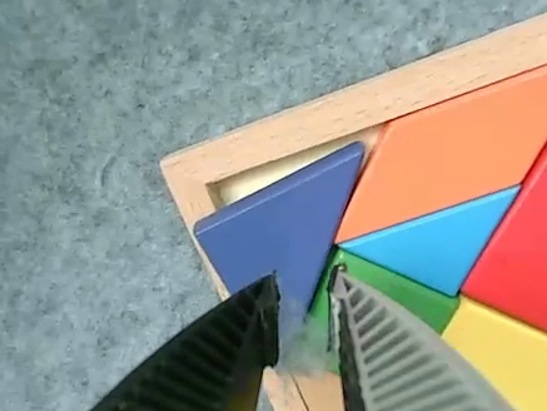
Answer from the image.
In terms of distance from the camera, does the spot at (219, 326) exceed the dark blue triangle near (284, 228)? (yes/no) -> No.
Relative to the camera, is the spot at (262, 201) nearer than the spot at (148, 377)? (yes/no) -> No.
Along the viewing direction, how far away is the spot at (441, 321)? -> Approx. 148 mm.
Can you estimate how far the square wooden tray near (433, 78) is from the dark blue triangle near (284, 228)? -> Approx. 52 mm.
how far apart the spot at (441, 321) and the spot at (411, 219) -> Approx. 30 mm.
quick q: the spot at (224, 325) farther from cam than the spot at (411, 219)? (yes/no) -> No.
